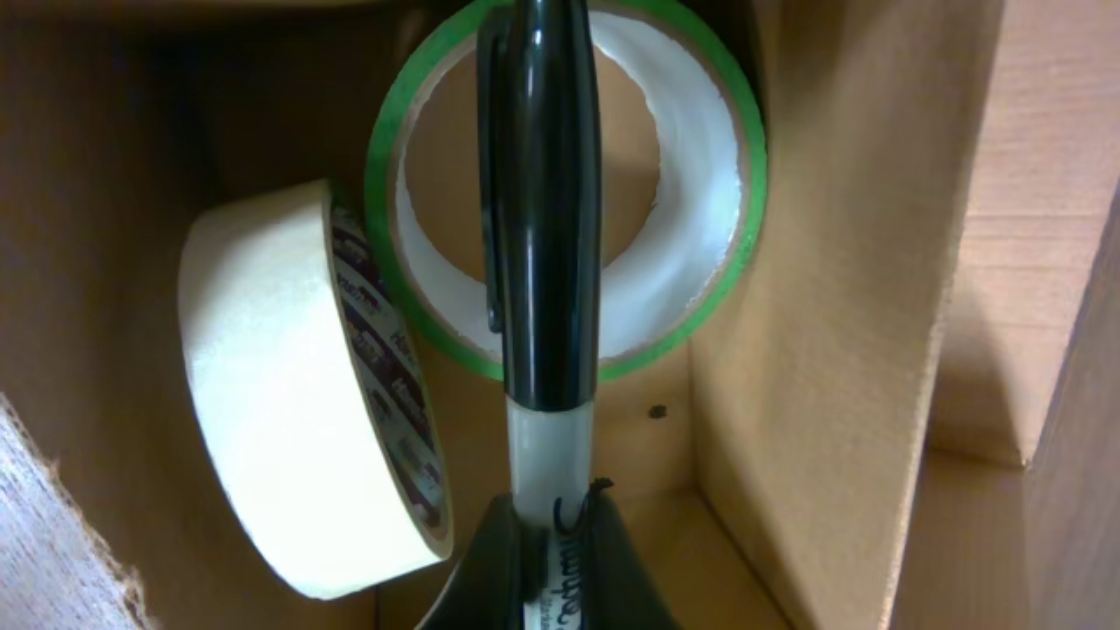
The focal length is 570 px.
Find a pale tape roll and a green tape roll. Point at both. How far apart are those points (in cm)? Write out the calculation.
Pale tape roll: pixel (308, 394), depth ≈ 8.7 cm
Green tape roll: pixel (441, 338), depth ≈ 13.1 cm
Difference in the image plane ≈ 1.4 cm
Depth difference = 13.1 - 8.7 = 4.4 cm
Distance = √(difference in the image plane² + depth difference²) = √(1.4² + 4.4²) = 4.6 cm
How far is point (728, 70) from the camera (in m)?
0.122
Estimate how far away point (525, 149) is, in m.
0.068
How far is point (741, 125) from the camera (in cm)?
12.7
